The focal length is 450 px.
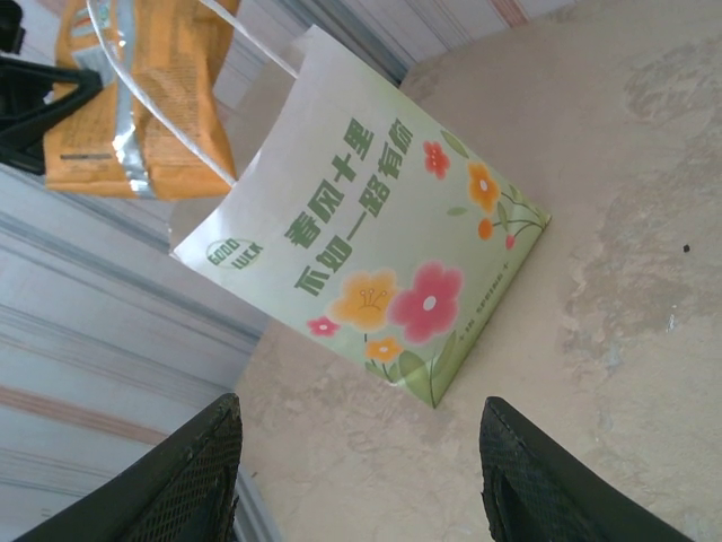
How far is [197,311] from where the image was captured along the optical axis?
756mm

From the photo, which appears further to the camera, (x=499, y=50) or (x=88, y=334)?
(x=88, y=334)

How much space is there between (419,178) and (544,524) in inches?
10.28

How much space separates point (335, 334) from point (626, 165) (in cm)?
28.1

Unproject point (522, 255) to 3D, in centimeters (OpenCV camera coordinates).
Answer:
(14.4, -1.1, 38.7)

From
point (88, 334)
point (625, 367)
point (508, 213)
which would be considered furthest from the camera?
point (88, 334)

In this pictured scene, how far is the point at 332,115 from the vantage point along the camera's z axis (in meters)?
0.27

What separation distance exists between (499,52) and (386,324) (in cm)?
46.9

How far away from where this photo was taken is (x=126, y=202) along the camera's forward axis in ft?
2.22

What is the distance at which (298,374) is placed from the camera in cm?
60.5

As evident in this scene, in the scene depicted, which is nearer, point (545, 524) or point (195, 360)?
point (545, 524)

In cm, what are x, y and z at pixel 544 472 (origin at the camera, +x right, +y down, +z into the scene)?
(2.8, 3.0, 6.6)

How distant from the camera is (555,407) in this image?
321mm

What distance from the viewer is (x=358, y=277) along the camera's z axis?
0.995ft

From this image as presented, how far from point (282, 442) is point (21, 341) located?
41.5 cm

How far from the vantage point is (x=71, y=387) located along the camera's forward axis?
679 mm

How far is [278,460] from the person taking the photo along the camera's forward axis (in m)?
0.55

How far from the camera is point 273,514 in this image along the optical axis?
1.659 ft

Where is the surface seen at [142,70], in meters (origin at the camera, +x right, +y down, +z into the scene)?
(-0.147, -0.134, 0.300)

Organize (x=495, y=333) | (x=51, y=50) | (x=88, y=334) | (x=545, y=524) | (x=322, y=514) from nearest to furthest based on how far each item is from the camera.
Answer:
(x=545, y=524) < (x=495, y=333) < (x=322, y=514) < (x=51, y=50) < (x=88, y=334)

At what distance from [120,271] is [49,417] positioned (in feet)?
0.80

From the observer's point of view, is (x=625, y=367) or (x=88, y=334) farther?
(x=88, y=334)

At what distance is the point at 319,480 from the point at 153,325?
1.342 ft
